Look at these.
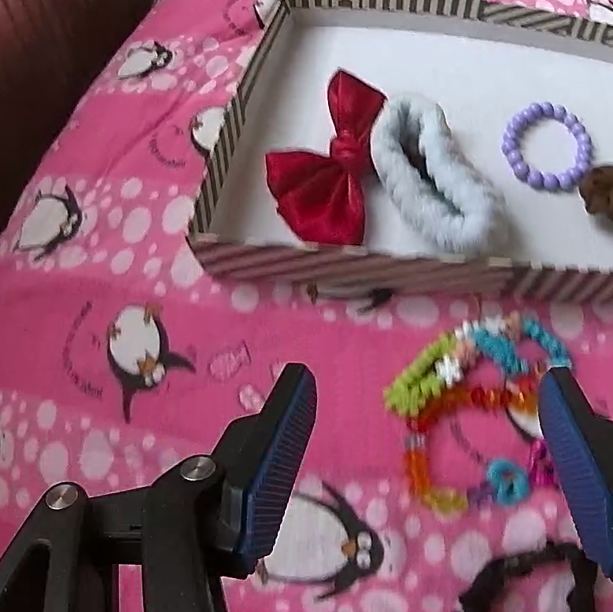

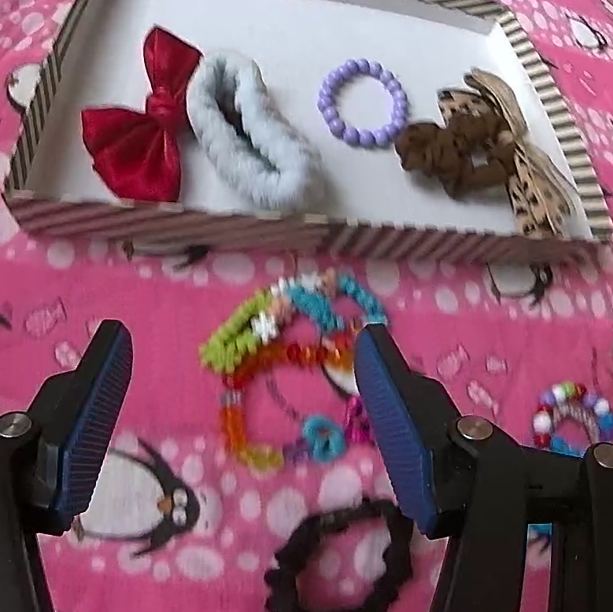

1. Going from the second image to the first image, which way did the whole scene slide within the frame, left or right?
right
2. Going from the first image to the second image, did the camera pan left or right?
right
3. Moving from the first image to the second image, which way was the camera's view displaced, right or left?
right
